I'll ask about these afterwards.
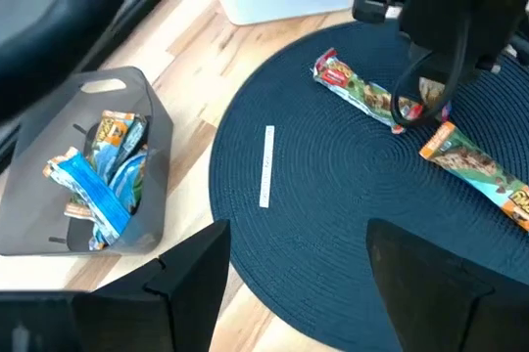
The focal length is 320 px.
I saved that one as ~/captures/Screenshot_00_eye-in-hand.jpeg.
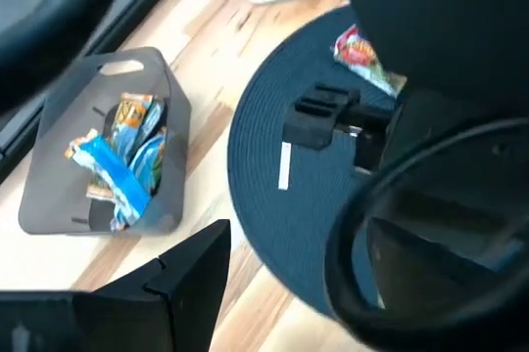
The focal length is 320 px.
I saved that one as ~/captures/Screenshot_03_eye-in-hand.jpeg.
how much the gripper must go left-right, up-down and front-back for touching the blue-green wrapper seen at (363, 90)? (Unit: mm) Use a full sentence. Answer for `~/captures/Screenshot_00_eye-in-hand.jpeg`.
Along the gripper's own axes, the blue-green wrapper seen at (363, 90) is offset from the fingertips by 90 mm to the right, 28 mm up and 268 mm forward.
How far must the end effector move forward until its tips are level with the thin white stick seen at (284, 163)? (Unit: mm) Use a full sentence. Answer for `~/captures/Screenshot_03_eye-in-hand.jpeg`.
The along-axis distance from the fingertips to the thin white stick seen at (284, 163) works out to 237 mm.
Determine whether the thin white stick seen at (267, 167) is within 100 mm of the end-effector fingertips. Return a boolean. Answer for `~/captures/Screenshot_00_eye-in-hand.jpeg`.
false
